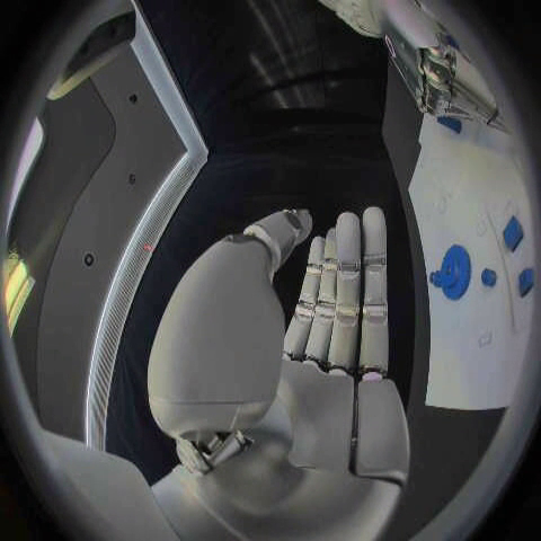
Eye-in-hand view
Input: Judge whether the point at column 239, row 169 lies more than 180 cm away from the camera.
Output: no
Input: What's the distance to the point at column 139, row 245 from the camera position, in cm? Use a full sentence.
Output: The point at column 139, row 245 is at a depth of 104.6 cm.
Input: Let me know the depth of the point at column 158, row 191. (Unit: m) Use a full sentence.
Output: The distance from the camera to the point at column 158, row 191 is 1.214 m.
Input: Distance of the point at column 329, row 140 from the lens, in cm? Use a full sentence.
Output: The distance between the lens and the point at column 329, row 140 is 96.8 cm.
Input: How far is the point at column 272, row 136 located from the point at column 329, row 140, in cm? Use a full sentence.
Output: The direct distance between the point at column 272, row 136 and the point at column 329, row 140 works out to 55.5 cm.
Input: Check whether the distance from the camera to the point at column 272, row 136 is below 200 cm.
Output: yes
